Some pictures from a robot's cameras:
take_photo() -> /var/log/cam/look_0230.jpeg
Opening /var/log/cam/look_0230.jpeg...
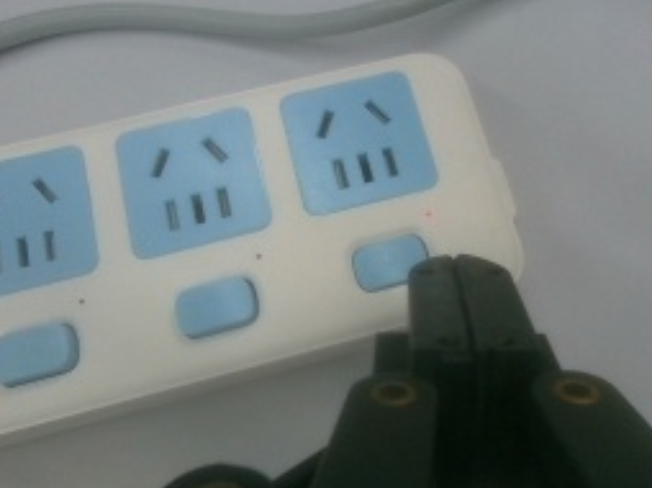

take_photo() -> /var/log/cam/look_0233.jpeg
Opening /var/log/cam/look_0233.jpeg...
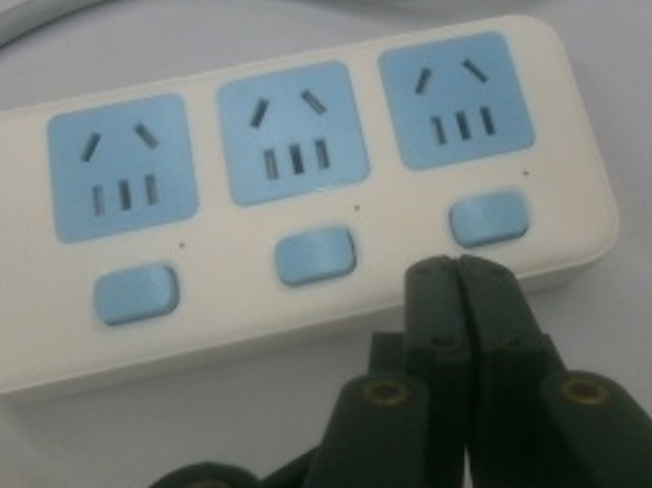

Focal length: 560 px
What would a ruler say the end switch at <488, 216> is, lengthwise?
I'd say 1.9cm.
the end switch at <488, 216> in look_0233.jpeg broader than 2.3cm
No.
